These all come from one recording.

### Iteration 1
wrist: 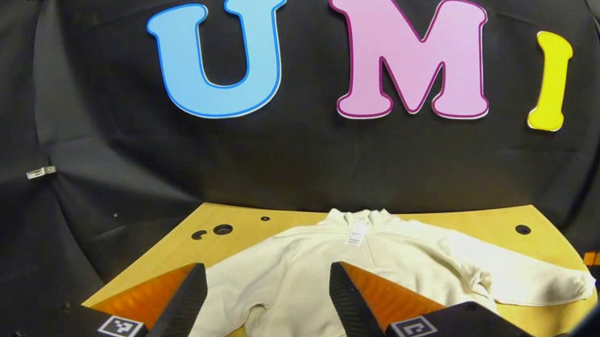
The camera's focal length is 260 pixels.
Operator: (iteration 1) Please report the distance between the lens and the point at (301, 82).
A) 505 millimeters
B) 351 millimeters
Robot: A
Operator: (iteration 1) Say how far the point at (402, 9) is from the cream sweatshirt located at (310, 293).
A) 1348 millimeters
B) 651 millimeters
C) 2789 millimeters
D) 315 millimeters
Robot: B

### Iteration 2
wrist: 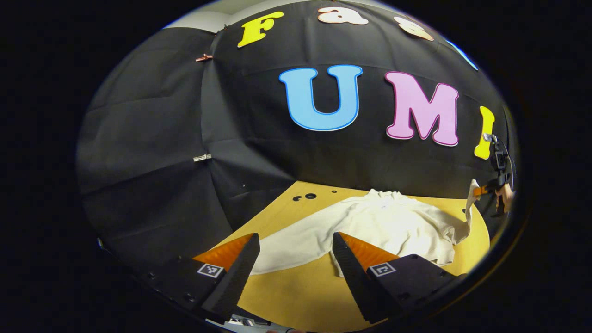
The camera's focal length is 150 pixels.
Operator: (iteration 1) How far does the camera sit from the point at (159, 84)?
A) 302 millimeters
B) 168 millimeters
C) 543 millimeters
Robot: C
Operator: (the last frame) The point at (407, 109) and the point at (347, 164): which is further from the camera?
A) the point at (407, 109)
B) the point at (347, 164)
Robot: B
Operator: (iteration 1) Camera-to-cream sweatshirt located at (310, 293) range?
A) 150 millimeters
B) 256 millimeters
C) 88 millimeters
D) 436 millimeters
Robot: D
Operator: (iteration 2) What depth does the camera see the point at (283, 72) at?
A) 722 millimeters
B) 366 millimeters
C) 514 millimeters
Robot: C
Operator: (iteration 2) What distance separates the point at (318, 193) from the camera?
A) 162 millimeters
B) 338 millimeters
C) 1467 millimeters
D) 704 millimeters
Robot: D
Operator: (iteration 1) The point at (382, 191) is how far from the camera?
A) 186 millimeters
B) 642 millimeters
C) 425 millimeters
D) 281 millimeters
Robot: B
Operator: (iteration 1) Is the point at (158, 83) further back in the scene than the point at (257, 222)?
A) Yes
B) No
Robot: B
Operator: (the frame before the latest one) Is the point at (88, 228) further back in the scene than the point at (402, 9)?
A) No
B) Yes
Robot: B
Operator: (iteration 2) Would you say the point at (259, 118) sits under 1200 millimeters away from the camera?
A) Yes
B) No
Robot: A
